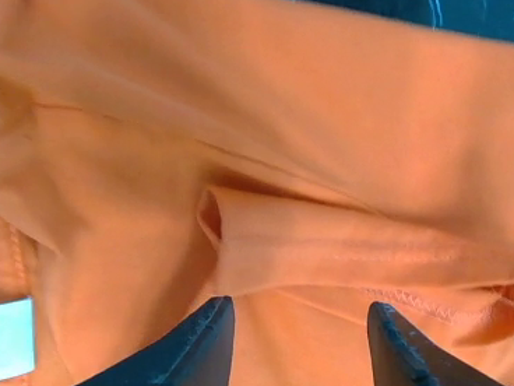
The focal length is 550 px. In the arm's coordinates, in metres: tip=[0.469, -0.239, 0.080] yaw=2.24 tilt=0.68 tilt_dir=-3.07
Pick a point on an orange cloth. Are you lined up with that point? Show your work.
Orange cloth: pixel (133, 140)
Going straight down, the gripper lands at: (254, 268)
Error right in the picture ≈ -0.033 m
Error up in the picture ≈ 0.042 m
Picture right, in the arm's axes = (cos(yaw), sin(yaw)) = (cos(2.24), sin(2.24)) = (-0.620, 0.784)
Picture up, in the arm's axes = (-sin(yaw), cos(yaw)) = (-0.784, -0.620)
Move = error right × picture right + error up × picture up = -0.033 × (-0.620, 0.784) + 0.042 × (-0.784, -0.620) = (-0.012, -0.052) m
Goal = tip + move = (0.469, -0.239) + (-0.012, -0.052) = (0.457, -0.291) m
Distance to move = √((-0.012)² + (-0.052)²) = 0.053 m
Lined up (within 0.02 m)? 0.053 ≥ 0.02, so no
